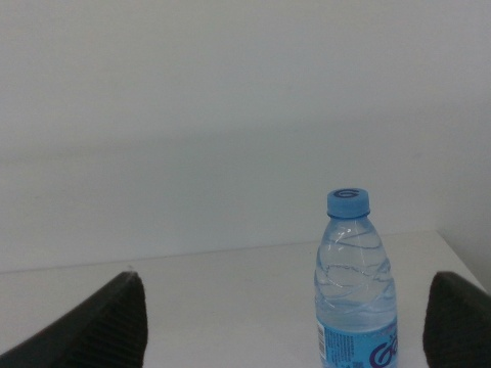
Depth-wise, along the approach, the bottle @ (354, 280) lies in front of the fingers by 21 cm.
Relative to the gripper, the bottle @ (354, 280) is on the right.
